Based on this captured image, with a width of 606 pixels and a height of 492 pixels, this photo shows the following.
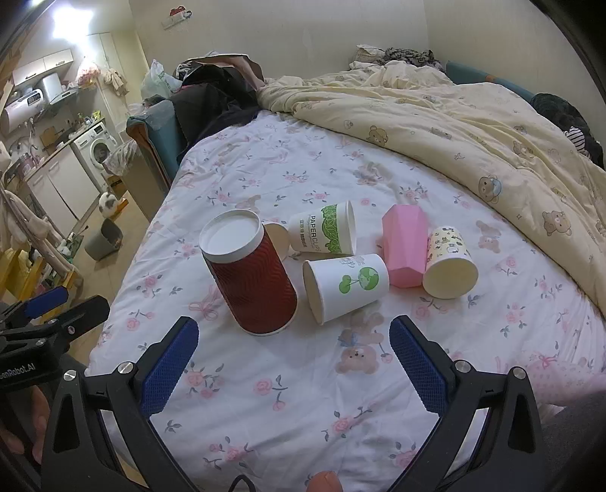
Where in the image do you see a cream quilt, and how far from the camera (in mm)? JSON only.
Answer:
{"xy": [473, 128], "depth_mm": 406}

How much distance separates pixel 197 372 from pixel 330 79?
135.9cm

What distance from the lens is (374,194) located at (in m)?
0.397

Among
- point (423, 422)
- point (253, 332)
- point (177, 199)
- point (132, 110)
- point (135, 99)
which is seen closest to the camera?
point (423, 422)

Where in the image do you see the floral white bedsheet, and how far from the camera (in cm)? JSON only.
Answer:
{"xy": [303, 408], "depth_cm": 18.9}

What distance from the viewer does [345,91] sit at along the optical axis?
65.4cm

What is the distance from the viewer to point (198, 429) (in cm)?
17.2

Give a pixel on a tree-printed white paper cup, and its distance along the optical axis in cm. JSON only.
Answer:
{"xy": [347, 285], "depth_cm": 22.0}

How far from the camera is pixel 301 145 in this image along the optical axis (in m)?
0.561

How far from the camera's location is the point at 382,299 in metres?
0.259

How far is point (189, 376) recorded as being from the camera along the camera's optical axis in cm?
22.1

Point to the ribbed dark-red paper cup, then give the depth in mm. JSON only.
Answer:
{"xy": [251, 274], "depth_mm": 197}

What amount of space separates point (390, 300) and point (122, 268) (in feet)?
4.571

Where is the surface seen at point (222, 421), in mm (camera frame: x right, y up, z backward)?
(-71, -171, -182)

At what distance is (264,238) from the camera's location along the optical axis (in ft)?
0.652

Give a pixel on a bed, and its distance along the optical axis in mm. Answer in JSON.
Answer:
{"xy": [287, 397], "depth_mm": 201}

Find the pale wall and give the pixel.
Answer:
[303,34]

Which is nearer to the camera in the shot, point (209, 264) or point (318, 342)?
point (209, 264)

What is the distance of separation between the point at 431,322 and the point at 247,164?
0.488 m

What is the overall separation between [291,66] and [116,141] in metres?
2.364

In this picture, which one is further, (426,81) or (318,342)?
(426,81)

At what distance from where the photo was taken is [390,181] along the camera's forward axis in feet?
1.321

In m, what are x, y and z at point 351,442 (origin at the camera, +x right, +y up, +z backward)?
(0.053, -0.173, -0.154)
